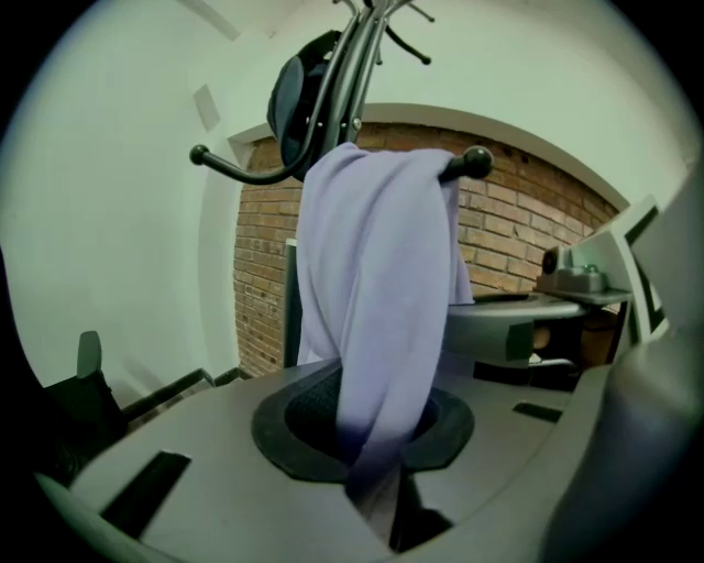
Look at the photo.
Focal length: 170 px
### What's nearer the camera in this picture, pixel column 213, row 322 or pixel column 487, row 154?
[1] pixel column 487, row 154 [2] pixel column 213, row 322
[1] pixel column 487, row 154

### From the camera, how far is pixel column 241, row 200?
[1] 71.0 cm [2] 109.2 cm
[1] 71.0 cm

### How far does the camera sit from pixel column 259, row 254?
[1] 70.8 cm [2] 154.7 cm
[1] 70.8 cm

